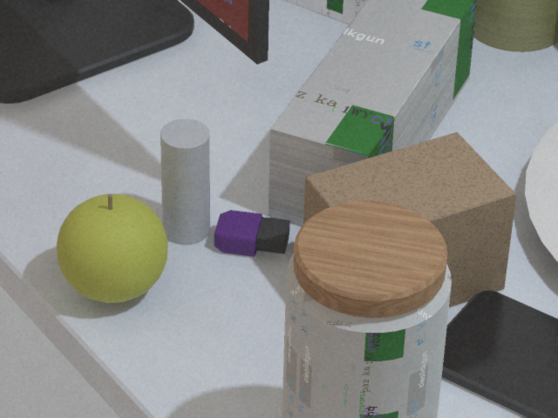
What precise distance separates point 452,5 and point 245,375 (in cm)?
31.8

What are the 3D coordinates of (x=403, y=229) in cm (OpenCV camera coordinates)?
(6.2, 1.0, 96.3)

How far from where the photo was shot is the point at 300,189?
3.860ft

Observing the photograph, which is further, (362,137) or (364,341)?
(362,137)

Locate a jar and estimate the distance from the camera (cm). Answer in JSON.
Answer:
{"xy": [365, 314], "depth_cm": 93.0}

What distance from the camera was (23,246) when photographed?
117.4 centimetres

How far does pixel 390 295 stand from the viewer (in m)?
0.925

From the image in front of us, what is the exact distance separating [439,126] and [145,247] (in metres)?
0.266

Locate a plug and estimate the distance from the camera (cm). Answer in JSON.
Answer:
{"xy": [250, 233], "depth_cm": 116.5}

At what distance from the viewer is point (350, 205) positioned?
0.977 m

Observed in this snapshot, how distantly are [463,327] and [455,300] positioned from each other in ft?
0.091

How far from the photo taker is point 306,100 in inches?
46.44

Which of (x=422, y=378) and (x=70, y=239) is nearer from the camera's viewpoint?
(x=422, y=378)

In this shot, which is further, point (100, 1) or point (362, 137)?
point (100, 1)

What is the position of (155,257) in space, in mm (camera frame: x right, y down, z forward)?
(-71, 28, 1111)

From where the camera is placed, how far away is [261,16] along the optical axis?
1108 mm

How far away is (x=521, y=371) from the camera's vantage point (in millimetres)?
1087

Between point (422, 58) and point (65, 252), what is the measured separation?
269mm

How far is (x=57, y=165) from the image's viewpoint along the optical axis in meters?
1.238
